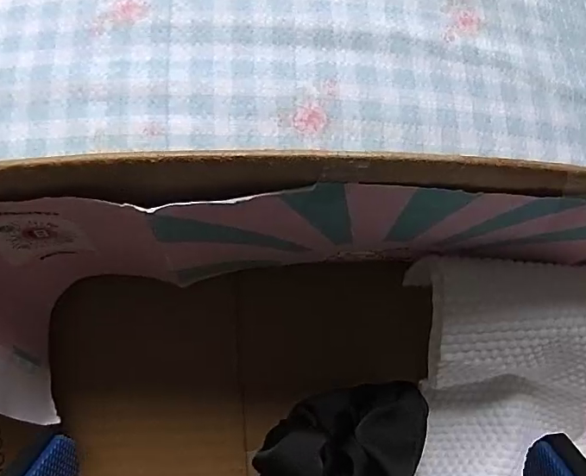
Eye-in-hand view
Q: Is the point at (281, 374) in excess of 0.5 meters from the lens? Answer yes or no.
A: no
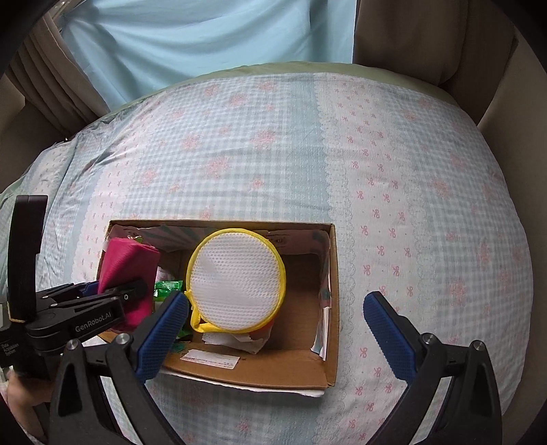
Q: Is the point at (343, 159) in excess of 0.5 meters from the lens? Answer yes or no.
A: no
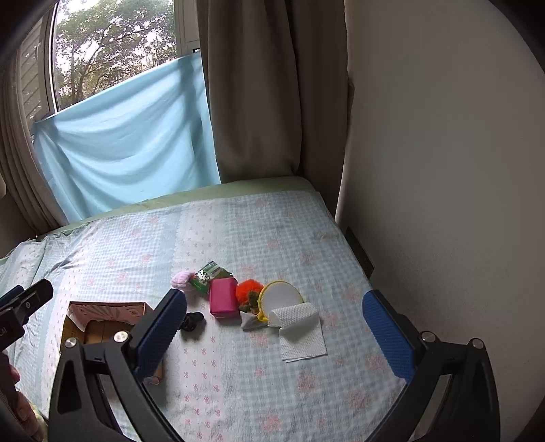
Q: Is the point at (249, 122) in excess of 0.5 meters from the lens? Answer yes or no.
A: yes
